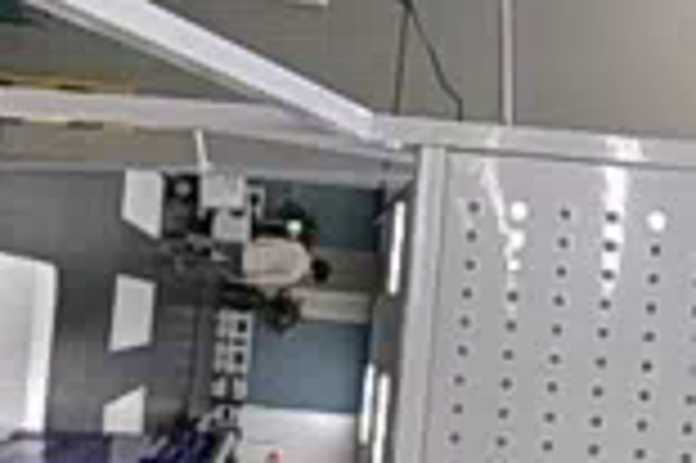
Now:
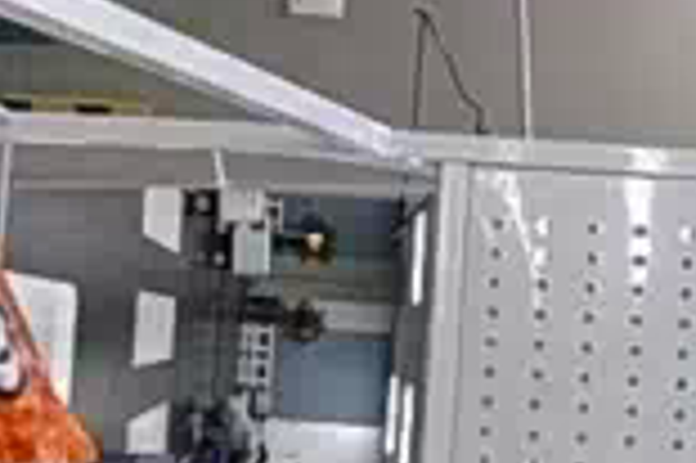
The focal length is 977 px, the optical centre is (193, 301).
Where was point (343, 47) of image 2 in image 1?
[327, 33]
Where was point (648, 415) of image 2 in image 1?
[614, 397]
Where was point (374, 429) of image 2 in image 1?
[350, 418]
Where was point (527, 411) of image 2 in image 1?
[498, 390]
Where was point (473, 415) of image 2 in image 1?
[445, 394]
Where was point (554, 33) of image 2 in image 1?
[536, 26]
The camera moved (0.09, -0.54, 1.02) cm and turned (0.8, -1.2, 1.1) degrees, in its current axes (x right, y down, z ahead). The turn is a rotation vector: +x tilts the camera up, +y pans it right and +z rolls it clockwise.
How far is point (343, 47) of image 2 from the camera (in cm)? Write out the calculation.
Same point in image 1: (327, 33)
Lens distortion: small
Without the rotation = (327, 33) rotated by (-0.8, 1.2, -1.1) degrees = (342, 44)
Parallax in y = 44 - 47 = -3 px, too small to triangulate
Estimated depth ~ 221.2 cm
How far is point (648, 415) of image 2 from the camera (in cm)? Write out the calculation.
Same point in image 1: (614, 397)
Lens distortion: small
Without the rotation = (614, 397) rotated by (-0.8, 1.2, -1.1) degrees = (641, 403)
Parallax in y = 403 - 415 = -12 px
Pixels from centre = 403 - 301 = 102 px
Depth = (focal length * move down - pixels from centre * move ahead) / parallax = (977 * (-0.54) - 102 * 1.02) / (-12) = (-527.58 - 104.04) / (-12) = -631.62 / (-12) = 52.6 cm
